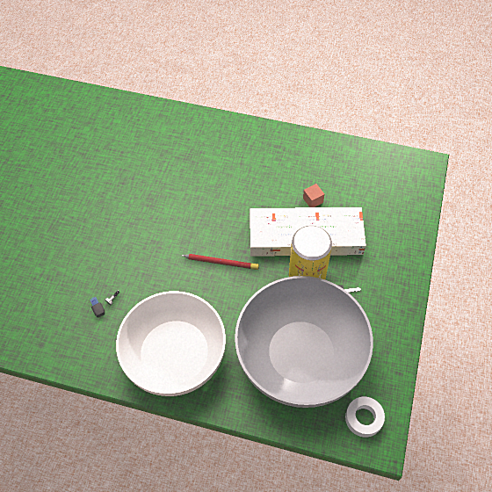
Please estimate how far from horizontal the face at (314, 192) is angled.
1°
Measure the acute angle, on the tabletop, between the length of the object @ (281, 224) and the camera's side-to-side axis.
0°
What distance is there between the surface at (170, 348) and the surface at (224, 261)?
7.4 inches
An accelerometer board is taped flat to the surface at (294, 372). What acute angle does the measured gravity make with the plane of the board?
90°
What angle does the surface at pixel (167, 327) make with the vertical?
89°
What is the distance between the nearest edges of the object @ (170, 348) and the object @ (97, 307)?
2.6 inches
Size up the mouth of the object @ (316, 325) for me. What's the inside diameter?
8.3 inches
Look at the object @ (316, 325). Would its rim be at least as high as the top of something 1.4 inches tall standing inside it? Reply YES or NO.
YES
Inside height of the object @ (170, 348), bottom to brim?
2.0 inches
